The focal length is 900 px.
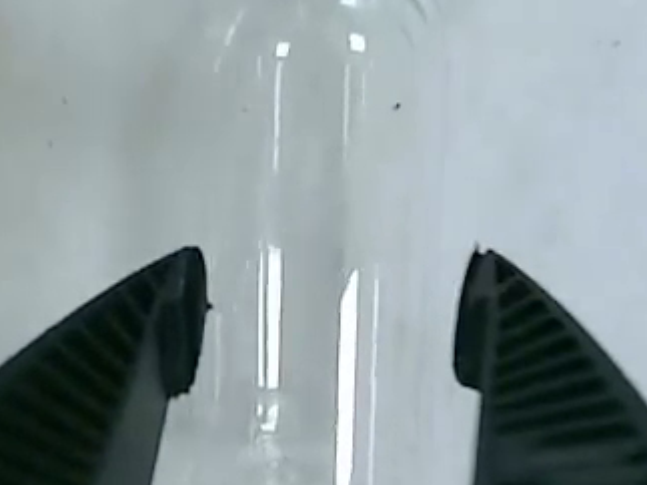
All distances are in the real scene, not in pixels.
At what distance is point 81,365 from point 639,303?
13.3 centimetres

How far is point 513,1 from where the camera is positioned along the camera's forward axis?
18.2cm

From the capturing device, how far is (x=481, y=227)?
0.190m

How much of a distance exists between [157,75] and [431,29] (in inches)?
2.19

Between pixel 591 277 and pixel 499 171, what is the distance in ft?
0.101

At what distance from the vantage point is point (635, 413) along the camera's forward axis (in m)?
0.100

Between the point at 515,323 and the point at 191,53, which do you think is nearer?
the point at 515,323

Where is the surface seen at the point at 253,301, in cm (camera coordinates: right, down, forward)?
(-1.4, 1.2, 18.4)

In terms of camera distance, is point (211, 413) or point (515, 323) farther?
point (211, 413)

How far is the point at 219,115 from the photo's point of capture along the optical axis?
0.175 meters

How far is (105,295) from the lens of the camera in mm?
122

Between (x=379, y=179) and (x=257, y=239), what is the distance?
0.028 meters

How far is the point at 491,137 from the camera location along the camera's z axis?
7.37 inches

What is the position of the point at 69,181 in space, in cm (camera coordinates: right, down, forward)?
(-4.9, -1.2, 17.2)

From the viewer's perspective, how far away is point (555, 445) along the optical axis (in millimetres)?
96

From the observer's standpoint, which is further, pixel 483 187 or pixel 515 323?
pixel 483 187

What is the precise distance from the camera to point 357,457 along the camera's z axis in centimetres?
19.4

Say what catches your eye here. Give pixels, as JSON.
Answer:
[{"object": "clear bottle", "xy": [321, 175]}]
